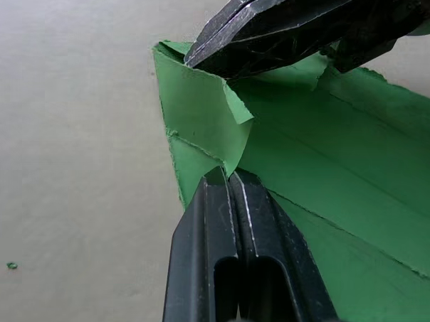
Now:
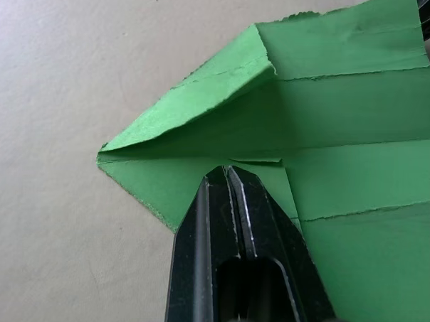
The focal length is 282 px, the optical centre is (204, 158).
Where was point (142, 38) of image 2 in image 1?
[206, 10]
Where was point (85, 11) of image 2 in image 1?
out of view
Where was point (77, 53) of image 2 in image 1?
[153, 5]
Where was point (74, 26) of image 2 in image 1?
out of view
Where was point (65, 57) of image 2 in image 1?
[142, 5]
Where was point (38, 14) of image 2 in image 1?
out of view
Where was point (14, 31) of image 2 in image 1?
out of view
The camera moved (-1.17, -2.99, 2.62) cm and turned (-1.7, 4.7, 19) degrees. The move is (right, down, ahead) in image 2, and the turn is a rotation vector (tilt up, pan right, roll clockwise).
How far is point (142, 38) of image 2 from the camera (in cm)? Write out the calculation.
Match in image 1: (206, 10)
Lens distortion: small
Without the rotation = (206, 10) rotated by (1.7, -4.7, -19) degrees = (132, 9)
Parallax in y = 9 - 38 = -29 px
Pixels from centre = 9 - 158 = -149 px
Depth = (focal length * move down - pixels from centre * move ahead) / parallax = (282 * (-2.99) - (-149) * 2.62) / (-29) = (-843.18 - (-390.38)) / (-29) = -452.8 / (-29) = 15.6 cm
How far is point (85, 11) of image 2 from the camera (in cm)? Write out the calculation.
Match in image 1: out of view, so can't triangulate
Depth by eye: about 16.4 cm
